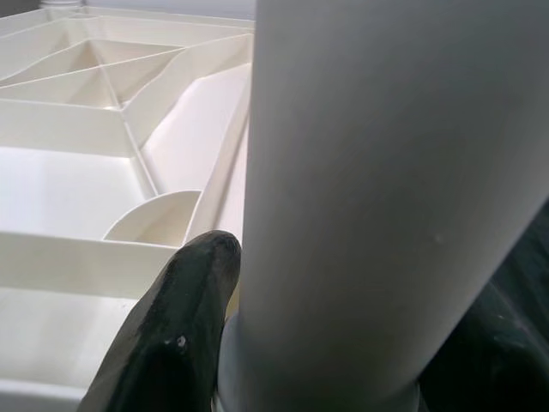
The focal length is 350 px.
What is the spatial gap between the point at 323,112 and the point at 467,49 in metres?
0.019

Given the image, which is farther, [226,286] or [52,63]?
[52,63]

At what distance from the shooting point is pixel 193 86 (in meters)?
0.318

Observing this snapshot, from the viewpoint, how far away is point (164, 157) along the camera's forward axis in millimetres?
217

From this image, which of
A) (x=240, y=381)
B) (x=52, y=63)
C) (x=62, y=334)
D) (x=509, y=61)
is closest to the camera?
(x=509, y=61)

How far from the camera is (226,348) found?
0.069 metres

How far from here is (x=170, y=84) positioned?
29.9 centimetres

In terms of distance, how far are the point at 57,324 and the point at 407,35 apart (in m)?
0.147

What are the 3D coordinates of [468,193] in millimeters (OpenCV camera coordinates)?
(28, -1, 50)

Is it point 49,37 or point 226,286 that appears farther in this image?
point 49,37

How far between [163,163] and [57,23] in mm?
335

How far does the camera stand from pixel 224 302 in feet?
0.233

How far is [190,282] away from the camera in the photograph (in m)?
0.066

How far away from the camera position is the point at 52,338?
12.5 centimetres

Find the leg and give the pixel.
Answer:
(369,188)

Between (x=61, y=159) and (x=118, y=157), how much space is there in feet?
0.115

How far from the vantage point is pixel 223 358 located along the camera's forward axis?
68 millimetres

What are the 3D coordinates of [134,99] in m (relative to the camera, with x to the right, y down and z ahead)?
(-0.100, -0.071, 0.247)
